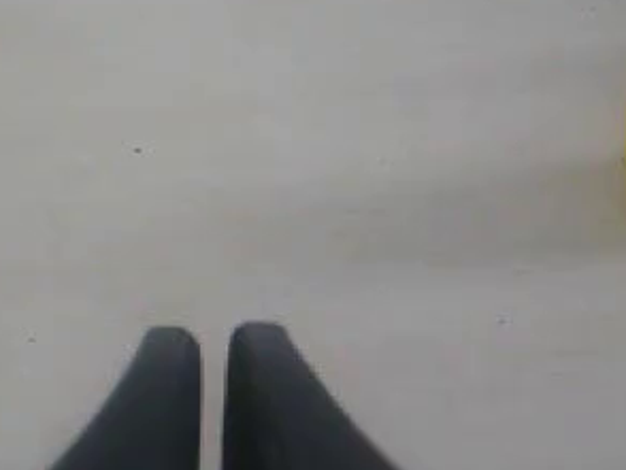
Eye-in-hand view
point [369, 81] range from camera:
51.9 cm.
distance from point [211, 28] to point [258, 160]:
13.6 cm.
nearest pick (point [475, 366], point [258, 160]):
Point [475, 366].
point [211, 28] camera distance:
57.3 cm.
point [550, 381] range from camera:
35.8 cm.
